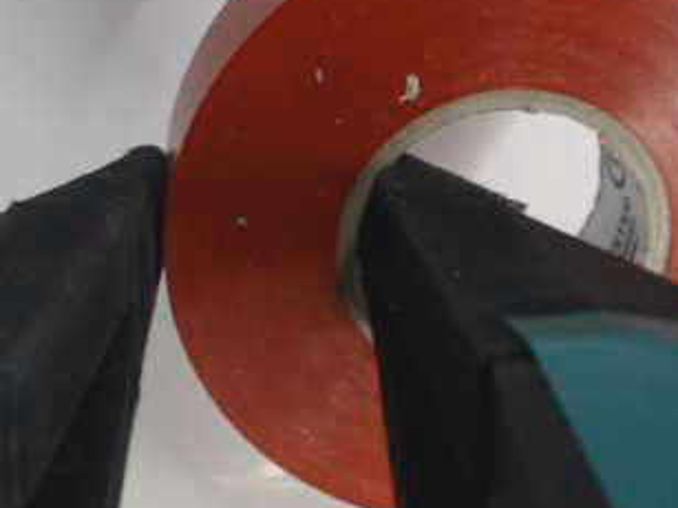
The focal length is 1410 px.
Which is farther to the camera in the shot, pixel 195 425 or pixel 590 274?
pixel 195 425

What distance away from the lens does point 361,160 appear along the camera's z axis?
124mm

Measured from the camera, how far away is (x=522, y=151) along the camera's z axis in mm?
201

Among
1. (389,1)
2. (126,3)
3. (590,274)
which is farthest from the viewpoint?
(126,3)

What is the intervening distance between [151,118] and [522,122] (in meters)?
0.052

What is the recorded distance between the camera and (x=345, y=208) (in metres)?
0.126

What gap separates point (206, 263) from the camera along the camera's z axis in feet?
0.415

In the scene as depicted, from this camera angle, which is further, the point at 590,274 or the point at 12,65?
the point at 12,65

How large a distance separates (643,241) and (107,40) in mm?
88

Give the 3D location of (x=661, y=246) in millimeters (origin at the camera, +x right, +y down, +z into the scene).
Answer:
(29, -1, 128)

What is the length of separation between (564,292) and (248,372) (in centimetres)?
5.0

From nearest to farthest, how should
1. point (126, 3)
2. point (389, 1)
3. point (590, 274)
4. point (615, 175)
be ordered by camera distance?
point (590, 274) → point (389, 1) → point (615, 175) → point (126, 3)

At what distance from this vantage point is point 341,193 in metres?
0.125

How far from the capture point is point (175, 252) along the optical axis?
12.6 centimetres

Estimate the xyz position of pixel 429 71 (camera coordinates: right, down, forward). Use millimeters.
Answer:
(8, -16, 121)

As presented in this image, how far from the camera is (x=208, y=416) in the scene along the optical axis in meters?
0.205

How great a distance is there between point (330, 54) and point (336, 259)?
0.019 metres

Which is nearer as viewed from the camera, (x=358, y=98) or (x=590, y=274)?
(x=590, y=274)

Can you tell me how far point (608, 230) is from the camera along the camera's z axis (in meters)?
0.137

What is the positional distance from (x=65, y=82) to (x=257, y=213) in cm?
7.5

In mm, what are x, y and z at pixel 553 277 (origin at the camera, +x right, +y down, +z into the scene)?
(14, 1, 91)

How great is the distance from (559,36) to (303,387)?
0.132 ft

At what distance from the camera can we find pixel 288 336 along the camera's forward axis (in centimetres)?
13.1
